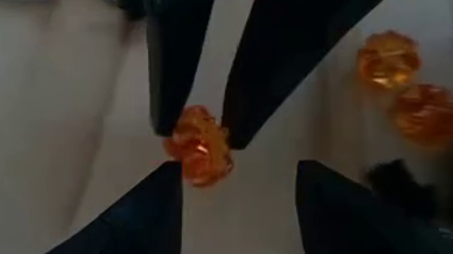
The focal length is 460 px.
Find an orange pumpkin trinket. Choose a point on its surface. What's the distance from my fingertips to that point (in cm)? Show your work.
Where the fingertips would meet: pixel (238, 178), depth ≈ 10.9 cm
Orange pumpkin trinket: pixel (390, 62), depth ≈ 17.6 cm
Forward = object depth − fingertip depth = 17.6 − 10.9 = 6.7 cm
Right of the fingertips ≈ 6.5 cm
Down from the fingertips ≈ -3.3 cm
Distance = √(forward² + right² + down²) = √(6.7² + 6.5² + (-3.3)²) = 9.9 cm
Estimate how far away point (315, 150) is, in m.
0.164
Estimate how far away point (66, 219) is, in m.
0.139
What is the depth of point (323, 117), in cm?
17.2
